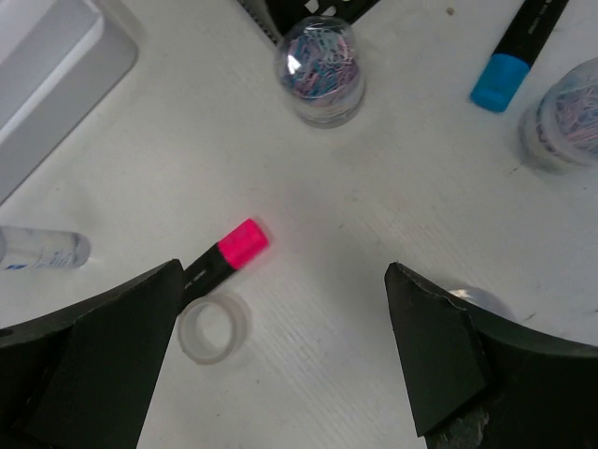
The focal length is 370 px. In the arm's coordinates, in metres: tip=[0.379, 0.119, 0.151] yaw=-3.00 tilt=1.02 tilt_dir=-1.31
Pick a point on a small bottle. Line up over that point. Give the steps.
Small bottle: at (25, 248)
Where the gripper would land: (325, 273)
Error right in the image ≈ -0.222 m
Error up in the image ≈ 0.016 m
Image right, in the arm's axes = (cos(yaw), sin(yaw)) = (cos(-3.00), sin(-3.00)) = (-0.990, -0.141)
Image up, in the arm's axes = (-sin(yaw), cos(yaw)) = (0.141, -0.990)
Move = error right × image right + error up × image up = -0.222 × (-0.990, -0.141) + 0.016 × (0.141, -0.990) = (0.222, 0.015) m
Goal = tip + move = (0.379, 0.119) + (0.222, 0.015) = (0.601, 0.134) m
Length of the move = √(0.222² + 0.015²) = 0.223 m
Lined up to begin with (within 0.02 m)? 0.223 ≥ 0.02, so no
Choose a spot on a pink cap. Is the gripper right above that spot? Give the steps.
Pink cap: at (246, 242)
Where the gripper would land: (325, 273)
Error right in the image ≈ -0.059 m
Error up in the image ≈ 0.023 m
Image right, in the arm's axes = (cos(yaw), sin(yaw)) = (cos(-3.00), sin(-3.00)) = (-0.990, -0.141)
Image up, in the arm's axes = (-sin(yaw), cos(yaw)) = (0.141, -0.990)
Move = error right × image right + error up × image up = -0.059 × (-0.990, -0.141) + 0.023 × (0.141, -0.990) = (0.062, -0.014) m
Goal = tip + move = (0.379, 0.119) + (0.062, -0.014) = (0.441, 0.105) m
Length of the move = √(0.062² + (-0.014)²) = 0.064 m
Lined up (within 0.02 m)? 0.064 ≥ 0.02, so no
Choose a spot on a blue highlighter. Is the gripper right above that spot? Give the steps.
Blue highlighter: at (518, 50)
Where the gripper would land: (325, 273)
Error right in the image ≈ 0.137 m
Error up in the image ≈ 0.153 m
Image right, in the arm's axes = (cos(yaw), sin(yaw)) = (cos(-3.00), sin(-3.00)) = (-0.990, -0.141)
Image up, in the arm's axes = (-sin(yaw), cos(yaw)) = (0.141, -0.990)
Move = error right × image right + error up × image up = 0.137 × (-0.990, -0.141) + 0.153 × (0.141, -0.990) = (-0.114, -0.171) m
Goal = tip + move = (0.379, 0.119) + (-0.114, -0.171) = (0.265, -0.052) m
Length of the move = √((-0.114)² + (-0.171)²) = 0.206 m
Lined up (within 0.02 m)? 0.206 ≥ 0.02, so no
